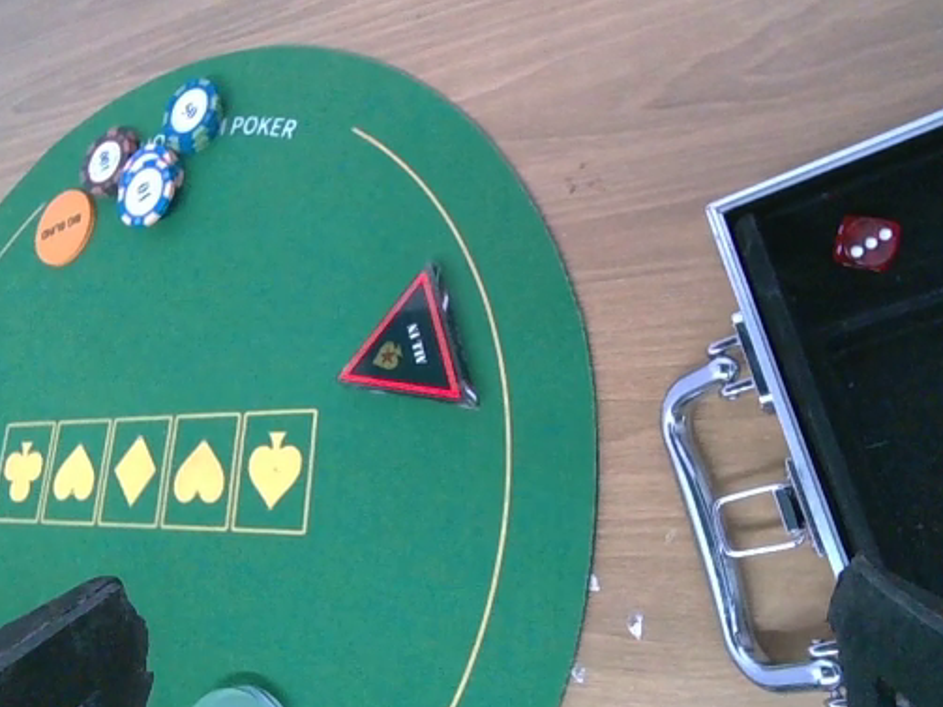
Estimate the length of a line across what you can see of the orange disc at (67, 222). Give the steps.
True size ≈ 4.8 cm
Edge pixels: (45, 261), (86, 193)
Size in pixels = √((86 - 45)² + (261 - 193)²) = 79 px
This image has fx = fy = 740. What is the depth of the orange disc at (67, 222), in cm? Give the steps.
Distance = focal length · true size / size in pixels = 740 · 4.8 / 79 = 45.0 cm
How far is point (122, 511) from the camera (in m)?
0.370
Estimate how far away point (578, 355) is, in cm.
28.7
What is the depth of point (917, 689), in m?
0.077
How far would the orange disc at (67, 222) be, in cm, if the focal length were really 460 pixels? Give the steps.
Distance = focal length · true size / size in pixels = 460 · 4.8 / 79 = 27.9 cm
